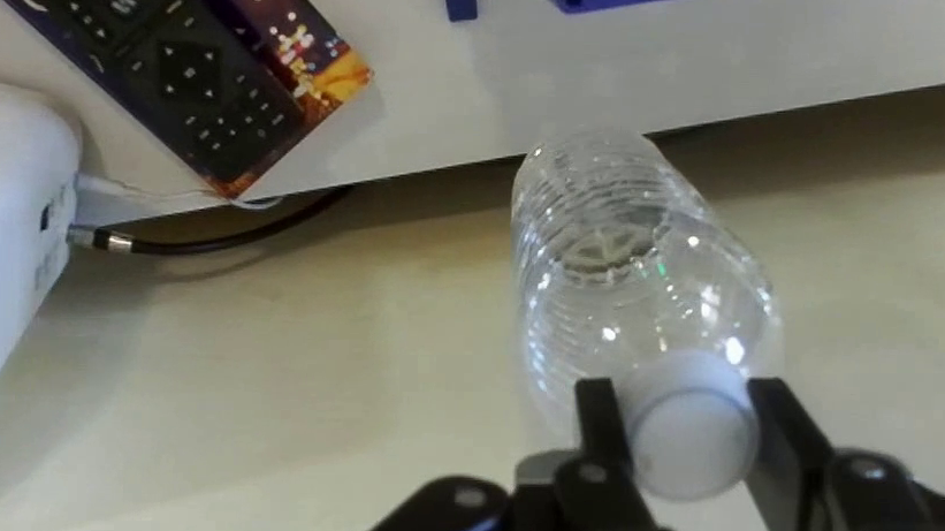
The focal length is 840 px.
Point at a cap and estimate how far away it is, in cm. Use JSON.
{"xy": [690, 415], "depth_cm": 15.9}
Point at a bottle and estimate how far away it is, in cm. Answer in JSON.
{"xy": [648, 311], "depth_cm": 19.1}
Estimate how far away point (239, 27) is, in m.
0.416
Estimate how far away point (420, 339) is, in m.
0.444
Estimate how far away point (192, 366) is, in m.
0.430
